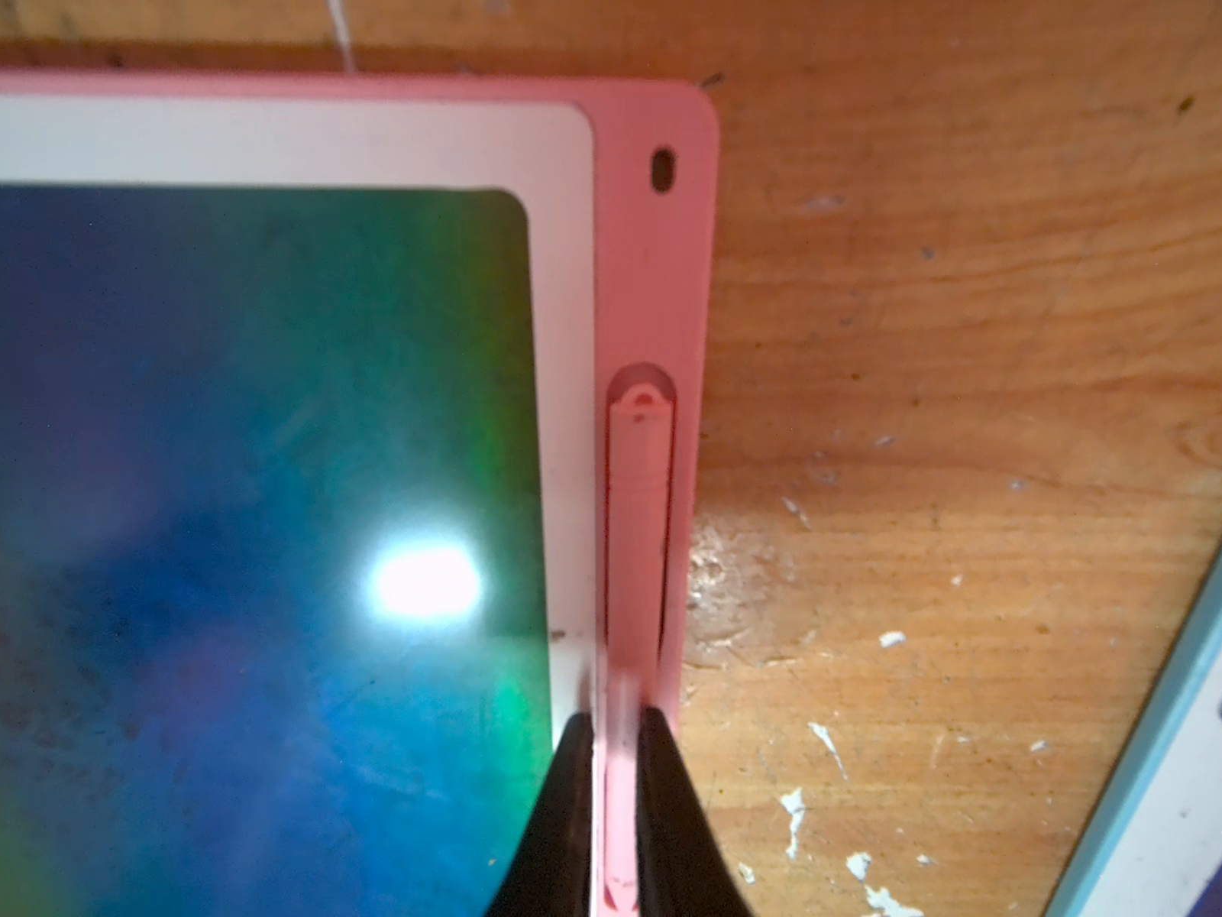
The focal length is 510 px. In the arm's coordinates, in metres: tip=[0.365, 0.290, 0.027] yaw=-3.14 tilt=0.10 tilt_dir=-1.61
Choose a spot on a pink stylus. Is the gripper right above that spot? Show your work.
Pink stylus: at (641, 415)
Spot straight below the gripper: (623, 727)
Error right in the image: about 0.002 m
Error up in the image: about 0.059 m
Image right, in the arm's axes = (cos(yaw), sin(yaw)) = (cos(-3.14), sin(-3.14)) = (-1.000, -0.002)
Image up, in the arm's axes = (-sin(yaw), cos(yaw)) = (0.002, -1.000)
Move = error right * image right + error up * image up = 0.002 * (-1.000, -0.002) + 0.059 * (0.002, -1.000) = (-0.002, -0.059) m
Goal = tip + move = (0.365, 0.290) + (-0.002, -0.059) = (0.363, 0.231) m
Length of the move = sqrt((-0.002)^2 + (-0.059)^2) = 0.059 m
Lined up (within 0.02 m)? 0.059 >= 0.02, so no
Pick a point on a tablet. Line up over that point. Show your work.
Tablet: at (259, 361)
Spot straight below the gripper: (623, 727)
Error right in the image: about -0.053 m
Error up in the image: about 0.065 m
Image right, in the arm's axes = (cos(yaw), sin(yaw)) = (cos(-3.14), sin(-3.14)) = (-1.000, -0.002)
Image up, in the arm's axes = (-sin(yaw), cos(yaw)) = (0.002, -1.000)
Move = error right * image right + error up * image up = -0.053 * (-1.000, -0.002) + 0.065 * (0.002, -1.000) = (0.053, -0.065) m
Goal = tip + move = (0.365, 0.290) + (0.053, -0.065) = (0.418, 0.225) m
Length of the move = sqrt(0.053^2 + (-0.065)^2) = 0.084 m
Lined up before the move (within 0.02 m)? 0.084 >= 0.02, so no
